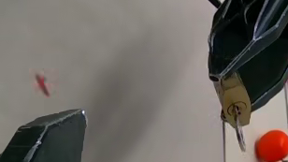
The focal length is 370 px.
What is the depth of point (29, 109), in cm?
21.8
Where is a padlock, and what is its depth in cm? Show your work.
Location: (234, 99)
Edge pixels: (221, 103), (249, 97)
Apparent size = sqrt((249 - 221)^2 + (103 - 97)^2) = 29 px
Real size: about 1.0 cm
Depth = focal length * real size / apparent size = 370 * 1.0 / 29 = 12.8 cm
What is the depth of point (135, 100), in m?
0.293
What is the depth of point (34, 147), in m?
0.070
